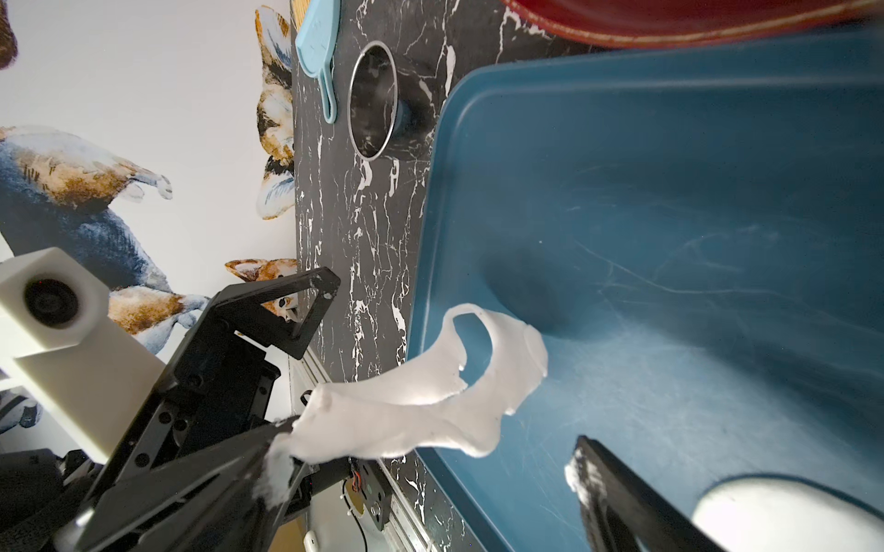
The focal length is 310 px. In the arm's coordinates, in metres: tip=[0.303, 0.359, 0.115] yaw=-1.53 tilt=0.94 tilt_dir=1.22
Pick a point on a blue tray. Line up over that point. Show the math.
Blue tray: pixel (655, 196)
Where the gripper would land: (583, 370)
Error right in the picture ~ 0.023 m
Error up in the picture ~ 0.076 m
Picture right, in the arm's axes = (cos(yaw), sin(yaw)) = (cos(-1.53), sin(-1.53)) = (0.041, -0.999)
Picture up, in the arm's axes = (-sin(yaw), cos(yaw)) = (0.999, 0.041)
Move = error right * picture right + error up * picture up = 0.023 * (0.041, -0.999) + 0.076 * (0.999, 0.041) = (0.077, -0.020) m
New position = tip + move = (0.303, 0.359) + (0.077, -0.020) = (0.380, 0.339) m
Length of the move = sqrt(0.077**2 + (-0.020)**2) = 0.080 m
Lined up already (within 0.02 m)? 0.080 >= 0.02, so no
